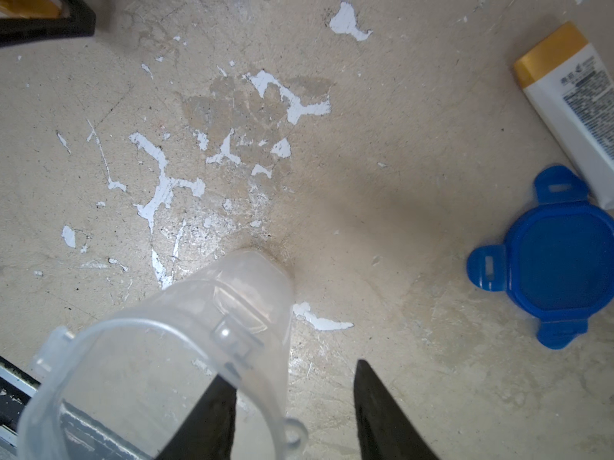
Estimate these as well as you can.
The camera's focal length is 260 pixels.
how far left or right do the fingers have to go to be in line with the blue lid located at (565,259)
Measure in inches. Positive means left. -8.0
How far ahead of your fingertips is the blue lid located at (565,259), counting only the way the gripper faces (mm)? 103
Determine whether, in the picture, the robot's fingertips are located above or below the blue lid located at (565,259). below
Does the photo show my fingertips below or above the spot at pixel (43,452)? above
